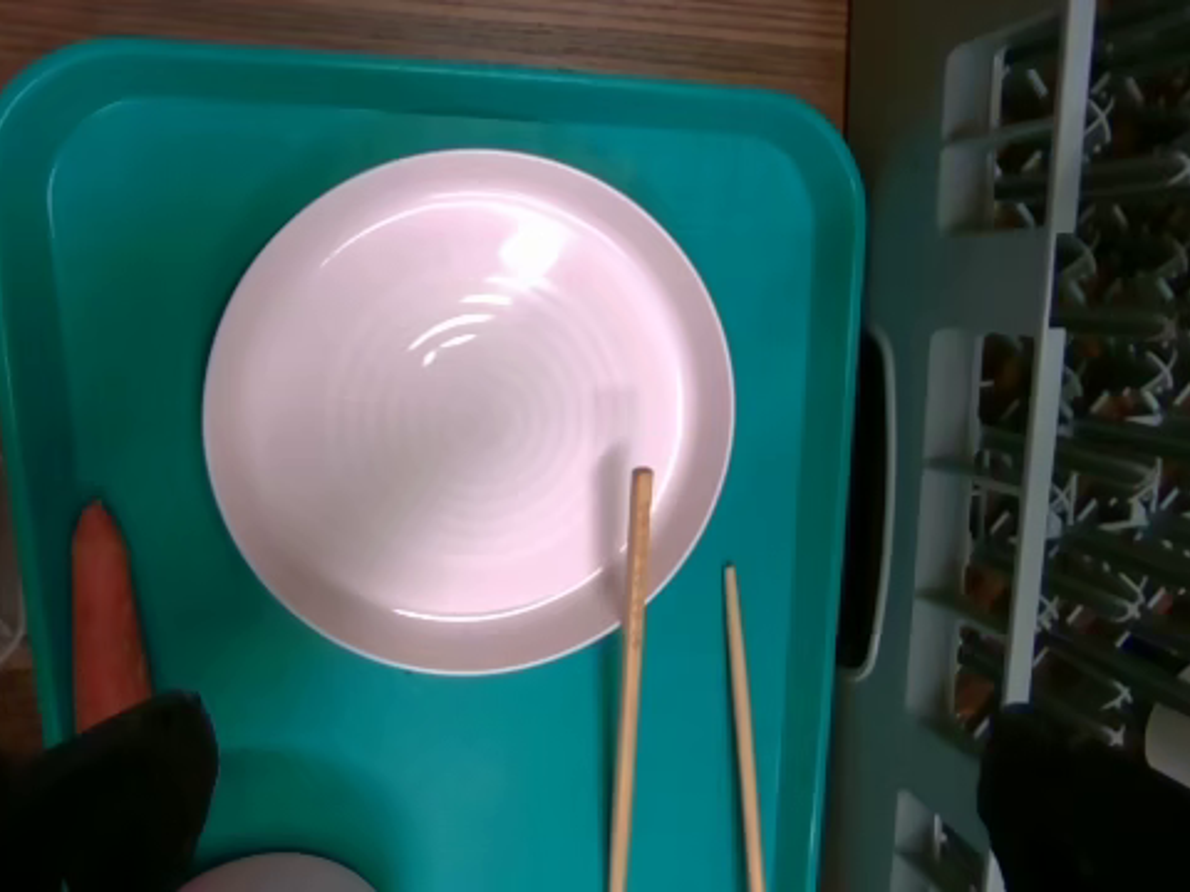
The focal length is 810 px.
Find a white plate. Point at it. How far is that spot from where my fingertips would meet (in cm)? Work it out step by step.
Where the fingertips would meet: pixel (591, 733), depth ≈ 9.5 cm
White plate: pixel (474, 358), depth ≈ 29.5 cm
Ahead = object depth − fingertip depth = 29.5 − 9.5 = 20.0 cm
Right of the fingertips ≈ -4.5 cm
Down from the fingertips ≈ -6.7 cm
Distance = √(ahead² + right² + down²) = √(20.0² + (-4.5)² + (-6.7)²) = 21.6 cm
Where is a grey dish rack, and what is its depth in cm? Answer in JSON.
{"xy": [1129, 196], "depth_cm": 35.9}
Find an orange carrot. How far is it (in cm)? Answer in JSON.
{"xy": [110, 655], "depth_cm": 26.4}
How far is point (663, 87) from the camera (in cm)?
28.6
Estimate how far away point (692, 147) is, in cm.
30.8
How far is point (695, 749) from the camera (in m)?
0.360
